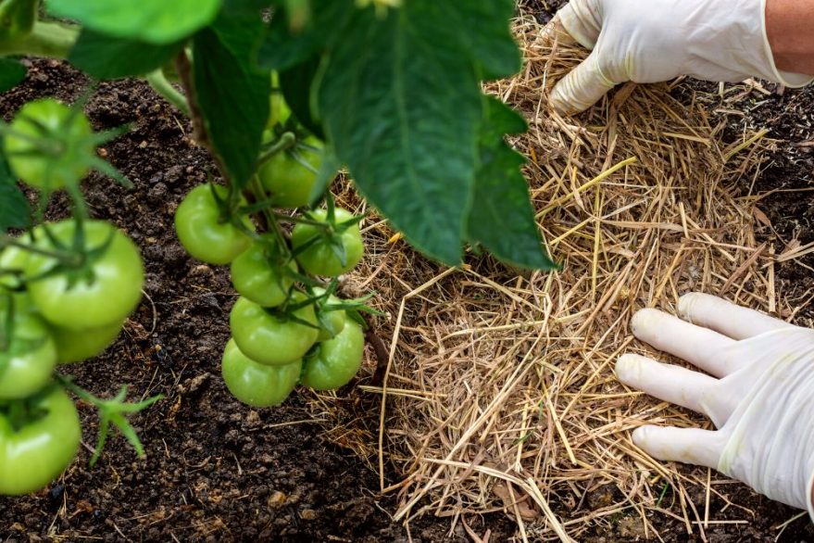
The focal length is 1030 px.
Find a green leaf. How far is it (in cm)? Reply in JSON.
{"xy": [233, 90], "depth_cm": 50.5}
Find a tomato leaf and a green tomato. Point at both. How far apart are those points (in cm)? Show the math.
Tomato leaf: at (504, 195), depth ≈ 50.7 cm
Green tomato: at (88, 280), depth ≈ 47.1 cm
Gap in the image plane ≈ 19.5 cm
Depth gap = 50.7 − 47.1 = 3.6 cm
Straight-line distance = √(gap in the image plane² + depth gap²) = √(19.5² + 3.6²) = 19.8 cm
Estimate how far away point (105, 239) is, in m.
0.486
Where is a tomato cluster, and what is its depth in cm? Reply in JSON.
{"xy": [280, 273], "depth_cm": 61.7}
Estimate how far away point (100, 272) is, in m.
0.475
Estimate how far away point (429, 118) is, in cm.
40.9
